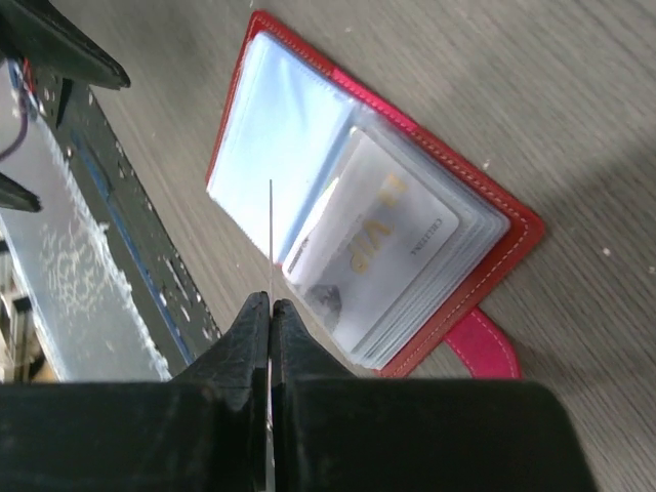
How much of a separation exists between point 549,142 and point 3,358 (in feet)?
3.430

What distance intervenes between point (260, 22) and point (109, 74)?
0.256 feet

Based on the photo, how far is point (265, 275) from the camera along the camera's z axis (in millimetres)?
255

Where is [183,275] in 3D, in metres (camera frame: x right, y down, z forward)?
(-0.107, 0.022, 0.320)

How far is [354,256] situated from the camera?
18.8 centimetres

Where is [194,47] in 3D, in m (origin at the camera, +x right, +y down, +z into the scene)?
(-0.076, -0.113, 0.247)

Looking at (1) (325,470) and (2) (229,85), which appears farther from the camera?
(2) (229,85)

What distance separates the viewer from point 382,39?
0.171 meters

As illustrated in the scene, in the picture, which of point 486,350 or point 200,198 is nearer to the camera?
point 486,350

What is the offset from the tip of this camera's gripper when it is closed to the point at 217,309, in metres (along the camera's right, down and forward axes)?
(-0.058, 0.024, 0.153)

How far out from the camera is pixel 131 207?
35.5 centimetres

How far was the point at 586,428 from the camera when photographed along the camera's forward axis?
0.159 meters

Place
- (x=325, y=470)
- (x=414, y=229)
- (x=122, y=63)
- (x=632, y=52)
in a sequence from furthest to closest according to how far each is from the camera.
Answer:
1. (x=122, y=63)
2. (x=414, y=229)
3. (x=632, y=52)
4. (x=325, y=470)

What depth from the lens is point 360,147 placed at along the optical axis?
17.4 cm

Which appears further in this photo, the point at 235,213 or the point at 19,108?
the point at 19,108

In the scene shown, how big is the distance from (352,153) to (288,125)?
4.0 cm

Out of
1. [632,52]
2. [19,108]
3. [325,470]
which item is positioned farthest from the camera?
[19,108]

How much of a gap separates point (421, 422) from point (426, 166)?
0.138 m

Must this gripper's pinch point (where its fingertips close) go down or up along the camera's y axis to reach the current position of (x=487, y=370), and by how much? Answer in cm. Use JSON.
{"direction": "down", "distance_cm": 2.7}

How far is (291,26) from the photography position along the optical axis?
0.198 m

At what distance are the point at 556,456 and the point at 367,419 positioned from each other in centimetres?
1.3

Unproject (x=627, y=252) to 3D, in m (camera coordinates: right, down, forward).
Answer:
(0.087, 0.002, 0.138)

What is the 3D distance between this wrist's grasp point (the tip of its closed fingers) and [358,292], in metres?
0.053

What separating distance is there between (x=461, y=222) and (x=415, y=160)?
2.8 cm

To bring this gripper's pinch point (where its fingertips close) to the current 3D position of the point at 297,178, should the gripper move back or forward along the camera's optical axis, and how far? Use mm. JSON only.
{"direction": "forward", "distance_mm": 56}

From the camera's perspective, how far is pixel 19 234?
0.627m

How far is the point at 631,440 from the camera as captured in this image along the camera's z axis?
15.0 cm
